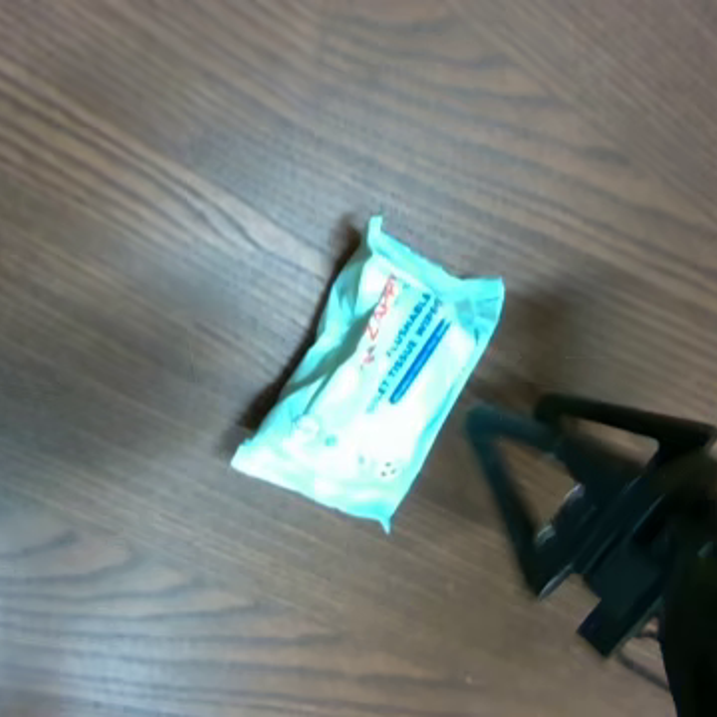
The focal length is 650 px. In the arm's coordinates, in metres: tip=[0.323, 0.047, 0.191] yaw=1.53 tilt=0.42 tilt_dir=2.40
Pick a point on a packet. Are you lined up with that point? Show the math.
Packet: at (339, 447)
Where the gripper would land: (190, 374)
Offset right in the picture ≈ 0.059 m
Offset up in the picture ≈ -0.028 m
Picture right, in the arm's axes = (cos(yaw), sin(yaw)) = (cos(1.53), sin(1.53)) = (0.041, 0.999)
Picture up, in the arm's axes = (-sin(yaw), cos(yaw)) = (-0.999, 0.041)
Move = offset right × picture right + offset up × picture up = 0.059 × (0.041, 0.999) + (-0.028) × (-0.999, 0.041) = (0.030, 0.058) m
Goal = tip + move = (0.323, 0.047) + (0.030, 0.058) = (0.353, 0.105) m
Distance to move = √(0.030² + 0.058²) = 0.065 m
Lined up (within 0.02 m)? 0.065 ≥ 0.02, so no
